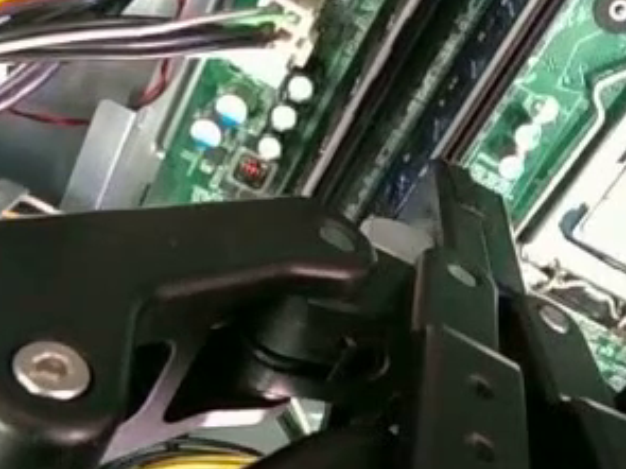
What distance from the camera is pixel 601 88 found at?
19.9 cm

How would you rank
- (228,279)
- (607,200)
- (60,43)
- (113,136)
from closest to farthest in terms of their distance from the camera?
(228,279)
(60,43)
(607,200)
(113,136)

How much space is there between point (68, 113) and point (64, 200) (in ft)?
0.080

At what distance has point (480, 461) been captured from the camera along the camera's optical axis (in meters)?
0.081

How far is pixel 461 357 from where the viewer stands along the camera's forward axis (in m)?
0.098

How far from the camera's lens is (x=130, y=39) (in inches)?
6.40

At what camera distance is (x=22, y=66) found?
0.561 feet

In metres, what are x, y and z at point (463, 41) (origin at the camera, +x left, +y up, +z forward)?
(-0.035, 0.045, 0.196)

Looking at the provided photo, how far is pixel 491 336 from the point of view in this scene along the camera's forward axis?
4.34 inches

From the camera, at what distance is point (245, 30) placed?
175 mm

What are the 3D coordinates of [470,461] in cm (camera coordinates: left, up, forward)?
(-1.5, -2.2, 8.0)

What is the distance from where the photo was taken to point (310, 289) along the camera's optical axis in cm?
11.1

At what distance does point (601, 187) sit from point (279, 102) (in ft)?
0.275

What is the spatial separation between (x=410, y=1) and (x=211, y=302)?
11.6cm

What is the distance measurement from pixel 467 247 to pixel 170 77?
11.6 centimetres

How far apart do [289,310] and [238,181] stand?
115 mm

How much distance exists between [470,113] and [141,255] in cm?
12.6

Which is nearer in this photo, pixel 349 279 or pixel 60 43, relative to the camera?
pixel 349 279

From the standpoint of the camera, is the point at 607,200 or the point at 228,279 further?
the point at 607,200

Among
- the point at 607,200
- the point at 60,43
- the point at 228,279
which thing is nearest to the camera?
the point at 228,279

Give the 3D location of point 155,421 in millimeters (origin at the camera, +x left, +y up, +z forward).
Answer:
(19, -22, 102)

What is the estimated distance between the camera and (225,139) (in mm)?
221
